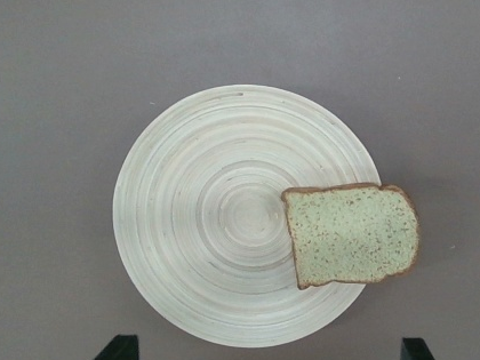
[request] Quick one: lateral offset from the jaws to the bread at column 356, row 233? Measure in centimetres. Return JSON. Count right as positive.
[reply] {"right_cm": 7.1}
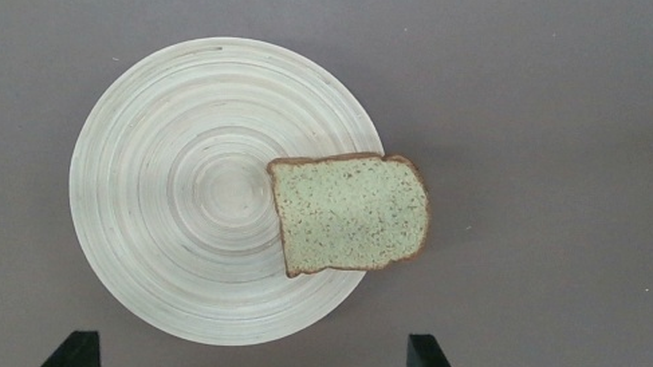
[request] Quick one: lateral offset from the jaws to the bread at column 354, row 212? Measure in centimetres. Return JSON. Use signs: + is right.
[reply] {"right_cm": 7.1}
